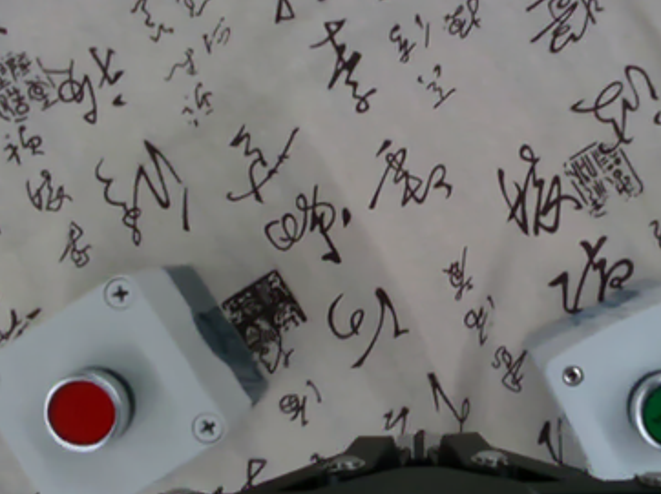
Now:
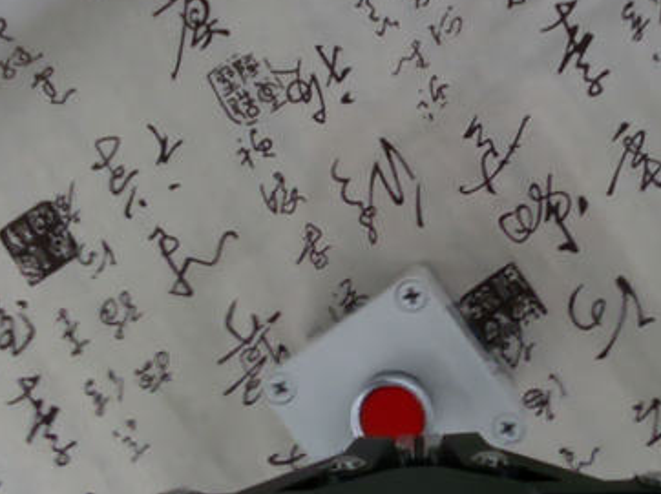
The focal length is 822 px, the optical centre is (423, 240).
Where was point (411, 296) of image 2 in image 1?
[120, 294]
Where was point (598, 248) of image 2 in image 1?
[359, 260]
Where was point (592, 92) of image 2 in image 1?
[360, 108]
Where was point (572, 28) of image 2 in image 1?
[340, 46]
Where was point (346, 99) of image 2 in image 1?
[117, 101]
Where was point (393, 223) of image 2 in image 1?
[158, 225]
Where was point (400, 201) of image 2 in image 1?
[166, 204]
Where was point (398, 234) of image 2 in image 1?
[163, 236]
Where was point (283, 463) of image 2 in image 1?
hidden
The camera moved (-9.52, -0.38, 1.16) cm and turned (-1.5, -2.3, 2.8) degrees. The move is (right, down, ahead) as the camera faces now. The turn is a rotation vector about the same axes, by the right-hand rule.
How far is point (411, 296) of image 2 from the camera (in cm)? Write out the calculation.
Match in image 1: (120, 294)
Lens distortion: small
Corrected for the turn = (120, 294) rotated by (1.5, 2.3, -2.8) degrees = (160, 286)
Parallax in x = 160 - 411 = -251 px
Pixels from centre = 160 - 423 = -263 px
Depth = (focal length * move right - pixels from centre * move ahead) / parallax = (822 * (-9.52) - (-263) * 1.16) / (-251) = (-7825.44 - (-305.08)) / (-251) = -7520.36 / (-251) = 30.0 cm
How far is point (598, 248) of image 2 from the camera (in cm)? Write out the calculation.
Match in image 1: (359, 260)
Lens distortion: small
Corrected for the turn = (359, 260) rotated by (1.5, 2.3, -2.8) degrees = (393, 241)
Parallax in x = 393 - 598 = -205 px
Pixels from centre = 393 - 423 = -30 px
Depth = (focal length * move right - pixels from centre * move ahead) / parallax = (822 * (-9.52) - (-30) * 1.16) / (-205) = (-7825.44 - (-34.8)) / (-205) = -7790.64 / (-205) = 38.0 cm
